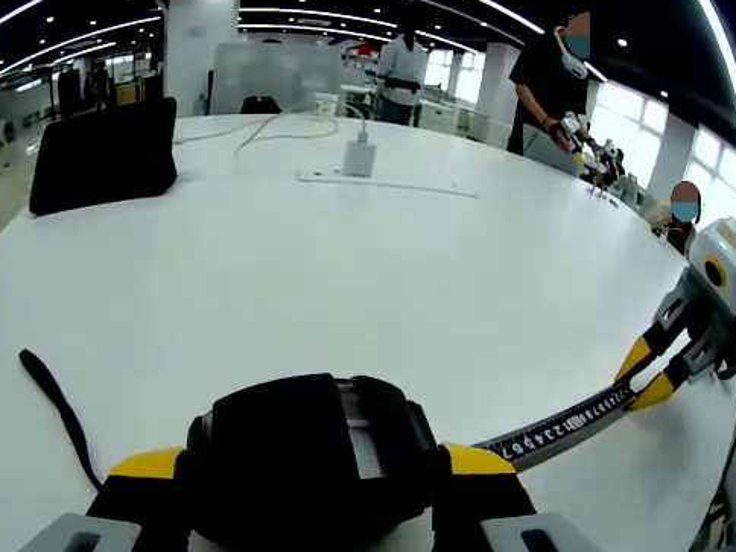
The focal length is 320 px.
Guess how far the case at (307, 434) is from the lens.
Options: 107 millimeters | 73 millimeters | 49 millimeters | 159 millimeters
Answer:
73 millimeters
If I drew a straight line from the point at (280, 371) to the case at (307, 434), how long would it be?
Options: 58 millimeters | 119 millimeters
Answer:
119 millimeters
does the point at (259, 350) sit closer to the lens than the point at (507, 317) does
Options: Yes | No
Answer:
Yes
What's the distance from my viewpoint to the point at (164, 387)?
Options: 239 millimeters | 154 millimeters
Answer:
154 millimeters
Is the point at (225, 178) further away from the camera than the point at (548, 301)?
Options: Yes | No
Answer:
Yes
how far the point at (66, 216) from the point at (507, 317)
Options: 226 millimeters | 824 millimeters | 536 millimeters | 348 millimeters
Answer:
536 millimeters
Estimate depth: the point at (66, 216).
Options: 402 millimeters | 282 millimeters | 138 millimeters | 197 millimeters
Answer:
282 millimeters
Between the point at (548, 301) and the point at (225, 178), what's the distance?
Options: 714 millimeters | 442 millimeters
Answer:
442 millimeters
